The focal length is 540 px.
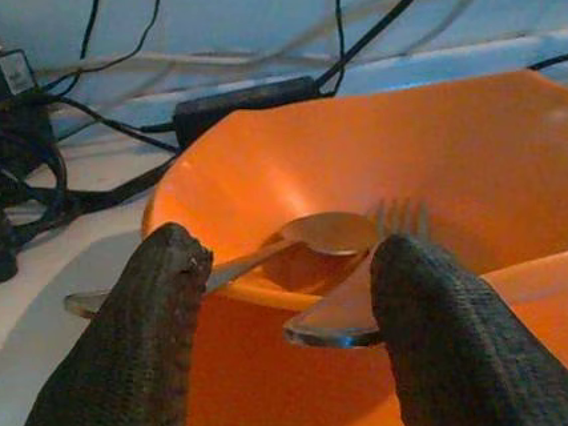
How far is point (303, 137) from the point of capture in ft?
0.96

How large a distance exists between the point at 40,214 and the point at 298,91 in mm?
241

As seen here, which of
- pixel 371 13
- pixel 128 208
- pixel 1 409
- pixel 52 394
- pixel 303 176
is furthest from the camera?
pixel 371 13

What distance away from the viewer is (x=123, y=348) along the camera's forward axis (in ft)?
0.22

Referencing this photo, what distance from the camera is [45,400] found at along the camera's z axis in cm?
6.2

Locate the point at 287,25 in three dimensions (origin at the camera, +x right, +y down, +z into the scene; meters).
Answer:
(0.003, -0.169, 0.490)

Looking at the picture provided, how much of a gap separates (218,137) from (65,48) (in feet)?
1.06

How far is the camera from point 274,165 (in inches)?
11.14

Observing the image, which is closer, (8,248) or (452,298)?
(452,298)

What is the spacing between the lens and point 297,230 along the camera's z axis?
256mm

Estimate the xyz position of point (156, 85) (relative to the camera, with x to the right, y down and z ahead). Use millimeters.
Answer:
(-126, -125, 525)

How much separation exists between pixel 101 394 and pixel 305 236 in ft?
0.64

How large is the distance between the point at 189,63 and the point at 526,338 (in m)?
0.49

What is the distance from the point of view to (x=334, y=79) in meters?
0.50

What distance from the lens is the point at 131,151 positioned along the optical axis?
1.625 ft

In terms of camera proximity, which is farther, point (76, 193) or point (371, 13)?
point (371, 13)

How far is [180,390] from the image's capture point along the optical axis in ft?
0.24

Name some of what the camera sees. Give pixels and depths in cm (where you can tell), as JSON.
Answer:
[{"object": "orange bowl", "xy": [451, 183]}, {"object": "spoon", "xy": [326, 232], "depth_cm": 25.8}]
